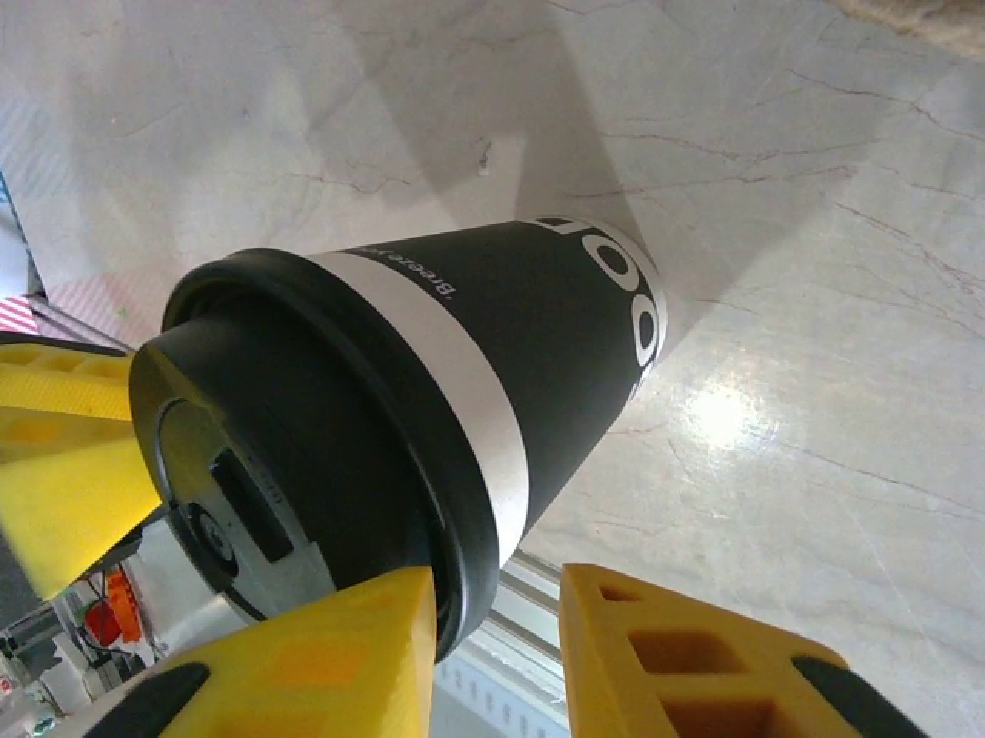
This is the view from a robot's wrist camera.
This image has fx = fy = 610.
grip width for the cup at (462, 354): 78 millimeters
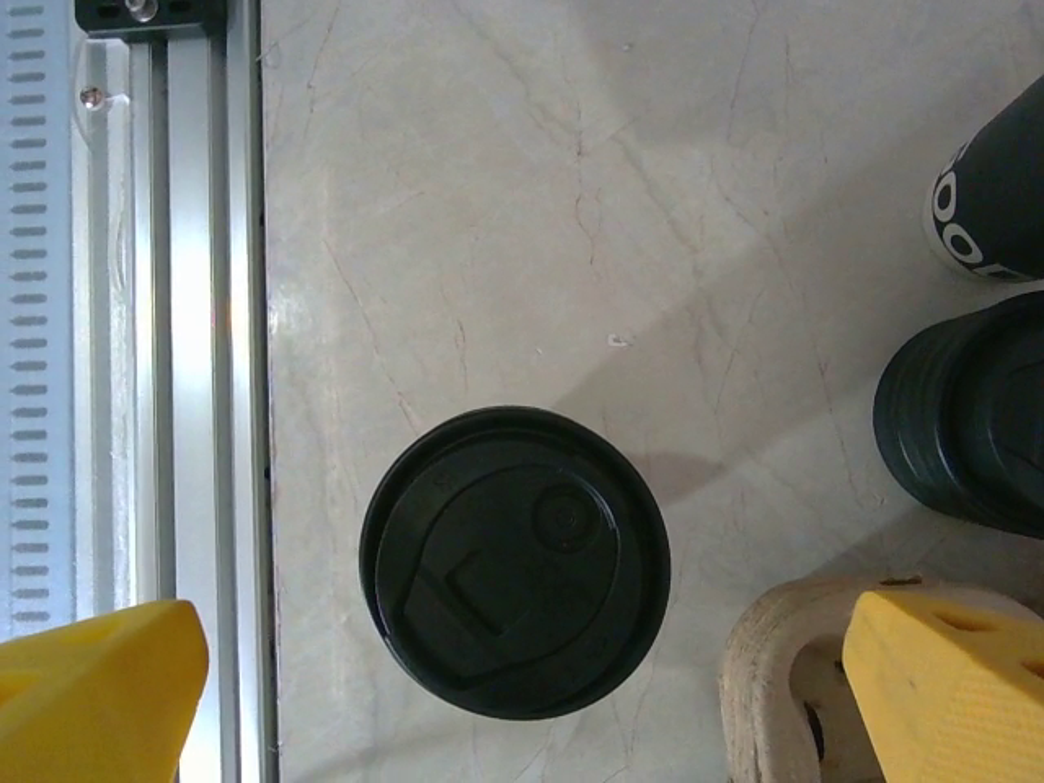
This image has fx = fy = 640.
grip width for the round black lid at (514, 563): 87 millimeters
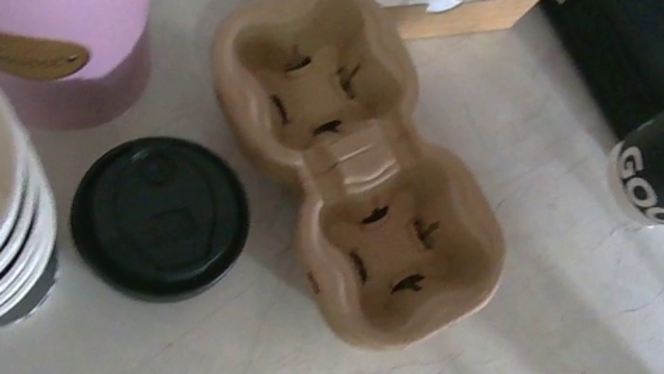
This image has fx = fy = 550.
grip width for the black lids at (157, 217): 85 millimeters
